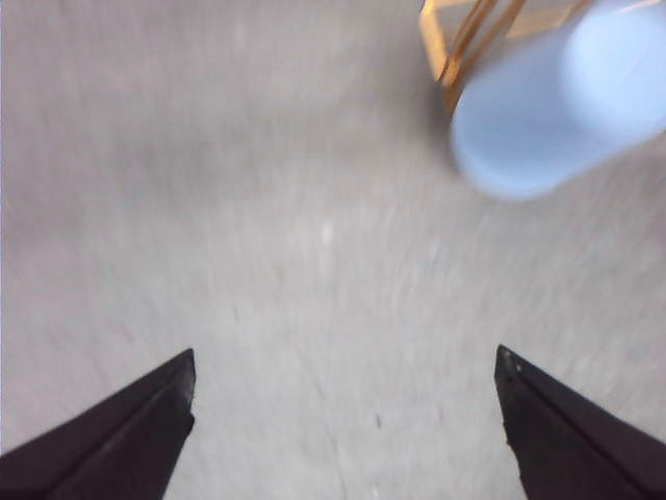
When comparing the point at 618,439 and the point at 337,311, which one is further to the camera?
the point at 337,311

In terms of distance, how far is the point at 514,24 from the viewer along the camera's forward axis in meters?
0.34

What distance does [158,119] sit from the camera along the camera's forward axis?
0.33 meters

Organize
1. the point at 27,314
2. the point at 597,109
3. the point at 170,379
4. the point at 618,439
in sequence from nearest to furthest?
the point at 618,439 < the point at 170,379 < the point at 597,109 < the point at 27,314

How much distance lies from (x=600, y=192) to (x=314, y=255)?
0.683 ft

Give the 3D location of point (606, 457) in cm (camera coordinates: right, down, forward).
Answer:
(4.3, 3.4, 7.9)

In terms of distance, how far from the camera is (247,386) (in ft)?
1.06

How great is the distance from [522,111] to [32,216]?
31.2 cm

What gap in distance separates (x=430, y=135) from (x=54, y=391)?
30.7cm

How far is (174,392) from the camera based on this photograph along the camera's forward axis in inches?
4.18

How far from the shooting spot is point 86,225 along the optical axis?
0.32 metres

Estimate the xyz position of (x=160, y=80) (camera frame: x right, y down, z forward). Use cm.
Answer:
(-12.7, -11.6, 32.6)

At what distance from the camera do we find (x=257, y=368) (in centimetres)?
32.3

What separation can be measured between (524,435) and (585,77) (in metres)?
0.15

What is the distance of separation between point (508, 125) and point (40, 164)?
0.30 meters

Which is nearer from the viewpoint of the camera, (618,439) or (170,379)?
(618,439)

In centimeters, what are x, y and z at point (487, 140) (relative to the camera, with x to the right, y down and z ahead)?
(8.1, -6.2, 27.1)

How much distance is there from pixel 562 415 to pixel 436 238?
0.24 metres

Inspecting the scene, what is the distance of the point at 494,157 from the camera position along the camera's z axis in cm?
27.2

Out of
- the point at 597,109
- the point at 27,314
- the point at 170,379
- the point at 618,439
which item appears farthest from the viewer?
the point at 27,314

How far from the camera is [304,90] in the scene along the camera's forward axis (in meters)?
0.33

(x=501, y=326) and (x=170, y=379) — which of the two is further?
(x=501, y=326)

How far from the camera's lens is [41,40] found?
0.32 m
